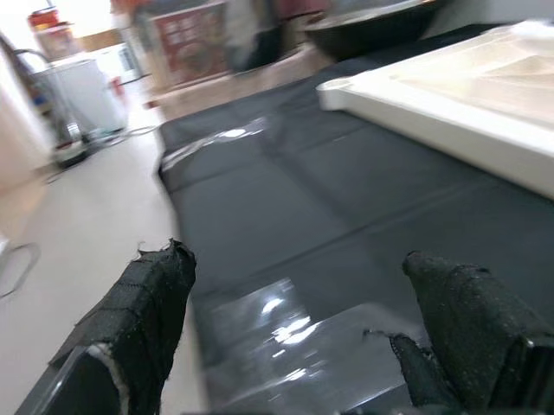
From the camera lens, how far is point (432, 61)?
1.892 feet

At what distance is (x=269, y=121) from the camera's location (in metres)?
0.585

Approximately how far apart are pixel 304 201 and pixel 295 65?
824 mm

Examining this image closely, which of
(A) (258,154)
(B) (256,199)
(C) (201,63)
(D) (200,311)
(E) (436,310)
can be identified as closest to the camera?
(E) (436,310)

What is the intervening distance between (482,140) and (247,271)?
253 mm

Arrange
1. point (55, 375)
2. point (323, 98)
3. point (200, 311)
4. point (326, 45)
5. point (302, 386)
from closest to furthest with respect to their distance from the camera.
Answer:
point (55, 375) < point (302, 386) < point (200, 311) < point (323, 98) < point (326, 45)

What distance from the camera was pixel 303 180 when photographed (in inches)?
15.63

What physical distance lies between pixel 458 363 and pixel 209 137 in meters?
0.549

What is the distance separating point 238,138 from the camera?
0.548 metres

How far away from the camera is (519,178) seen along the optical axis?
0.307 m

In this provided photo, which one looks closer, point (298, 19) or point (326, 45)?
point (326, 45)

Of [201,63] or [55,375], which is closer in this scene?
[55,375]

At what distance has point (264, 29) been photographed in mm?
1046

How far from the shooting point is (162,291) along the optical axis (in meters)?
0.080

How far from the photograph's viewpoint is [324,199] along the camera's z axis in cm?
35.6

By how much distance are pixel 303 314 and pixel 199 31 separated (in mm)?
960

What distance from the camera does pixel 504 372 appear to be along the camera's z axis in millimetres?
63

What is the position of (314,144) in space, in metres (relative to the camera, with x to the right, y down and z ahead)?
(0.044, -0.085, 0.473)

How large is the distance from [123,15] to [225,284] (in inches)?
37.93

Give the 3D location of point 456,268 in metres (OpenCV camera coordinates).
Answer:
(0.041, 0.014, 0.083)

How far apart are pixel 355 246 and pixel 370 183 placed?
3.88 inches

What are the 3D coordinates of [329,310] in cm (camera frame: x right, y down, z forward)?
(3.2, 6.9, 23.9)

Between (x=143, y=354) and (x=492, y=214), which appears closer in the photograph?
(x=143, y=354)
